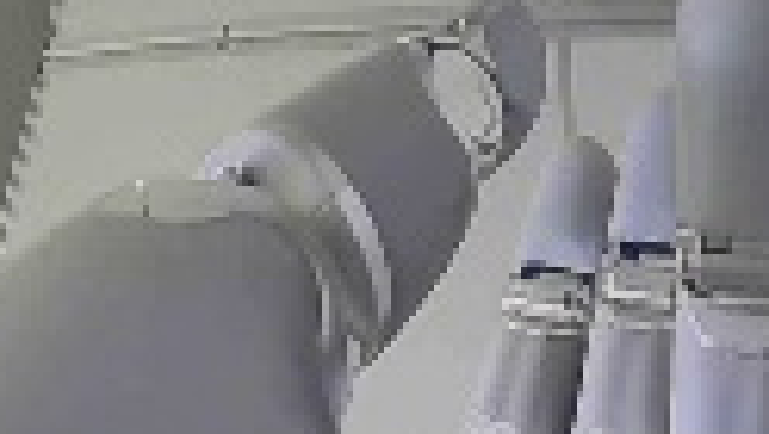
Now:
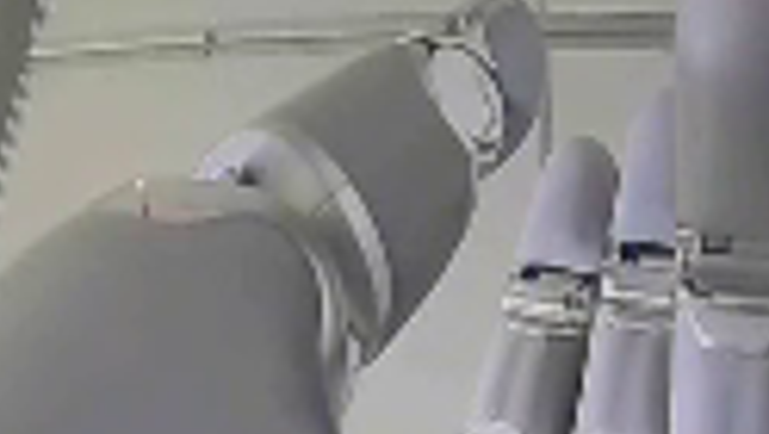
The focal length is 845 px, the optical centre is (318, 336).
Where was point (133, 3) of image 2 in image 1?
[147, 2]
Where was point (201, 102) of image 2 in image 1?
[216, 98]
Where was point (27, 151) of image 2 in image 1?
[45, 153]
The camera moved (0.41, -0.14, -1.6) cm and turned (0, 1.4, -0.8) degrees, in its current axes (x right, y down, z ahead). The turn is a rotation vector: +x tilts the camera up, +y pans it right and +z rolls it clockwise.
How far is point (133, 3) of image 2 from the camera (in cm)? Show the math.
Match in image 1: (147, 2)
Lens distortion: too large to triangulate
Depth ≈ 138.3 cm
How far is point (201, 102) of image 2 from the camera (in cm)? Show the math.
Match in image 1: (216, 98)
Lens distortion: too large to triangulate
Depth ≈ 128.1 cm
